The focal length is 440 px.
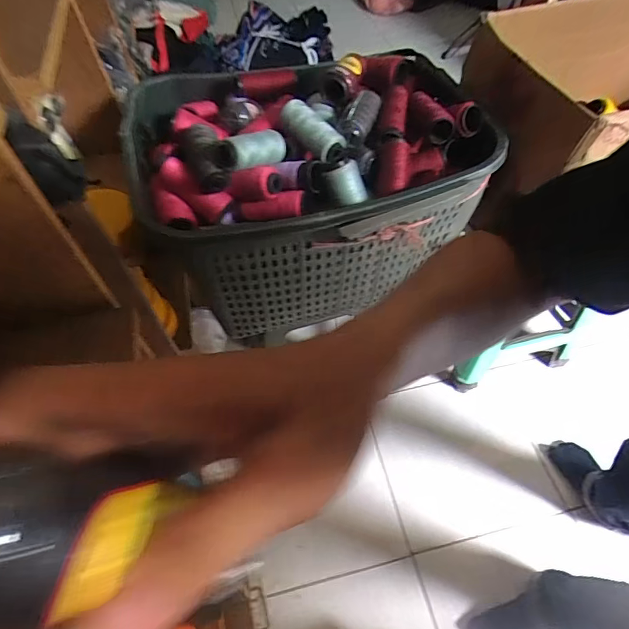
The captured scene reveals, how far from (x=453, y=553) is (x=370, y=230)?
81.8 centimetres

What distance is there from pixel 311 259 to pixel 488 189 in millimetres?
312

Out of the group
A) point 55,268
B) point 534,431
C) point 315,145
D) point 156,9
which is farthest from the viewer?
point 156,9

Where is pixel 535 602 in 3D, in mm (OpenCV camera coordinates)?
(455, 595, 905)

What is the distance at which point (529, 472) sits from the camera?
110.3cm

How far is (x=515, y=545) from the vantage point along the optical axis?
1.013 meters

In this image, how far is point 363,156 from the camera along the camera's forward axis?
64.9 cm

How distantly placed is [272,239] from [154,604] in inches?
19.81

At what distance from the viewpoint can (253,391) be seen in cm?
13.6

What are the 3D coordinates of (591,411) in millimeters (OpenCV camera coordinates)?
(707, 247, 1122)

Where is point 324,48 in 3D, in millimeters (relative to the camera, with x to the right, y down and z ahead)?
(41, -1062, 1755)

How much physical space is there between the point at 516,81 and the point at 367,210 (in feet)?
0.977

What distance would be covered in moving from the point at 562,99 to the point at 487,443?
829mm

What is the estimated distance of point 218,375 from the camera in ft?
0.442

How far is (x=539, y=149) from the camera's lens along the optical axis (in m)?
0.673

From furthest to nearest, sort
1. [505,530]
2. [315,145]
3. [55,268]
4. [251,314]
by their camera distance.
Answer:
1. [505,530]
2. [251,314]
3. [315,145]
4. [55,268]

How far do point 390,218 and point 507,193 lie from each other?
0.829ft

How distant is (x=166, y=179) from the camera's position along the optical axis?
62.2cm

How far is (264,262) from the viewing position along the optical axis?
0.629m

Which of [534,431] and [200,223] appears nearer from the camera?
[200,223]

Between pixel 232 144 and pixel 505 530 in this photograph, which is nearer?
pixel 232 144

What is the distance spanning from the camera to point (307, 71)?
747 millimetres

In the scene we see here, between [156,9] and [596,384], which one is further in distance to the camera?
[156,9]
